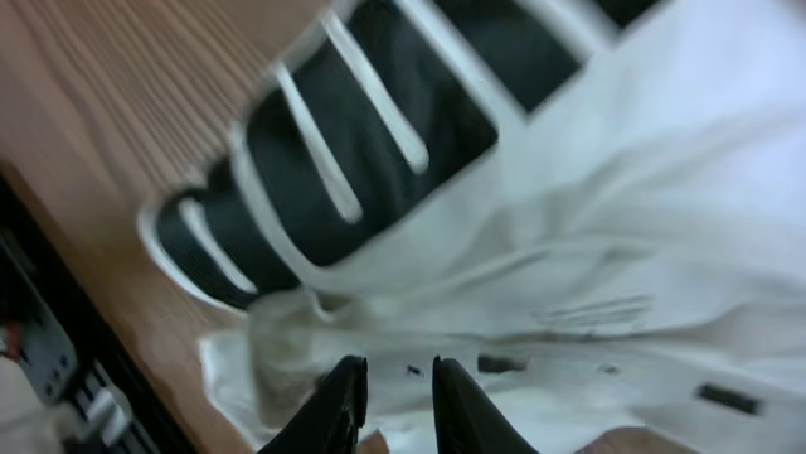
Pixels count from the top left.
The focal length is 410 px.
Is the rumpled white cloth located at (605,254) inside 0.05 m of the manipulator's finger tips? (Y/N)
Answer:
N
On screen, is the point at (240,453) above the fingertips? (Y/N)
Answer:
N
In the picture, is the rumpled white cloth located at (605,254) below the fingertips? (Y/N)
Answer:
N
